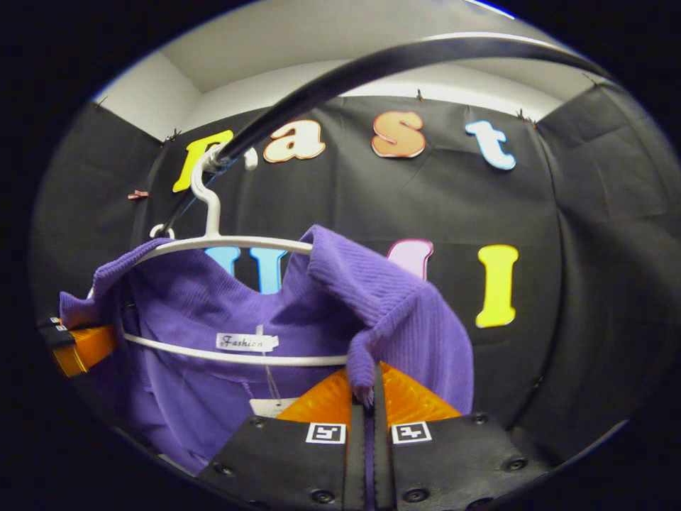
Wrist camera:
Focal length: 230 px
More than 2 meters between the camera and the point at (399, 165)?
Answer:
nope
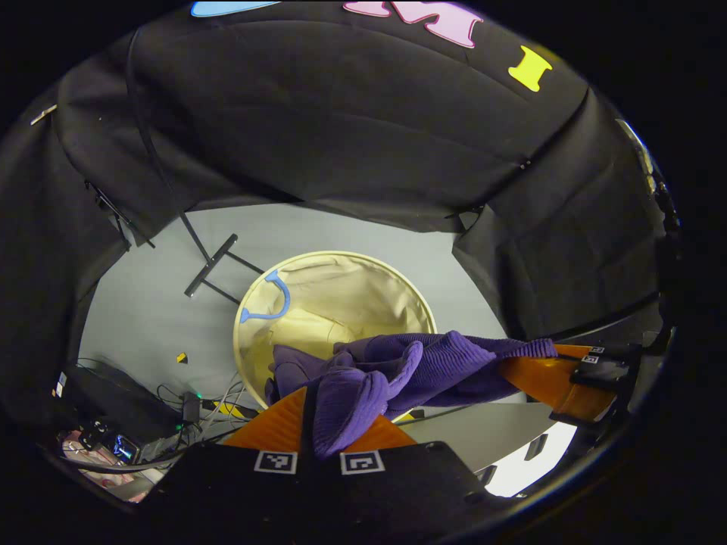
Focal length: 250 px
More than 0.3 meters between the camera and the point at (288, 129)?
Answer:
yep
